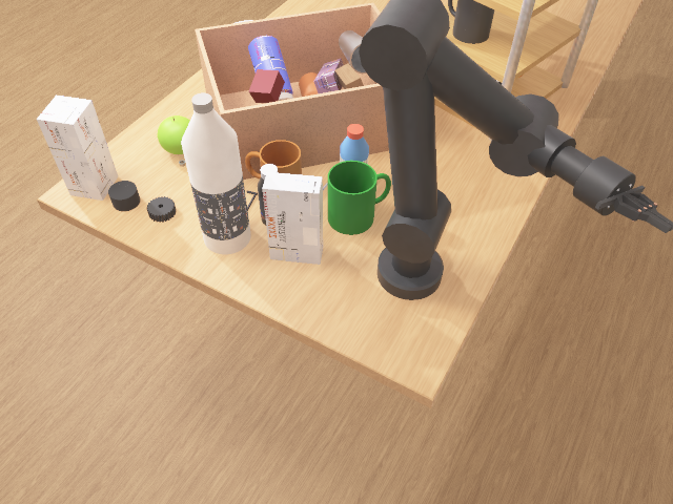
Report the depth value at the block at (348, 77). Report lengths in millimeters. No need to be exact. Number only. 1270
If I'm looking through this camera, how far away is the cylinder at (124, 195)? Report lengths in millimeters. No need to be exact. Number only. 1192
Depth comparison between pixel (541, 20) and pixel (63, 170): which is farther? pixel (541, 20)
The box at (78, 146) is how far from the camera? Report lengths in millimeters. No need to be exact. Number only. 1122
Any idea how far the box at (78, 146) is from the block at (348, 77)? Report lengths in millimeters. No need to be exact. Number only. 537
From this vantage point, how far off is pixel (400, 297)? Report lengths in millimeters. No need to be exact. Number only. 1077
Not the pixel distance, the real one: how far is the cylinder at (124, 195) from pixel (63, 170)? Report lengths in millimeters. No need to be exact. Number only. 122
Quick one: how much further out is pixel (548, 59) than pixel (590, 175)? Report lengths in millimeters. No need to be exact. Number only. 699
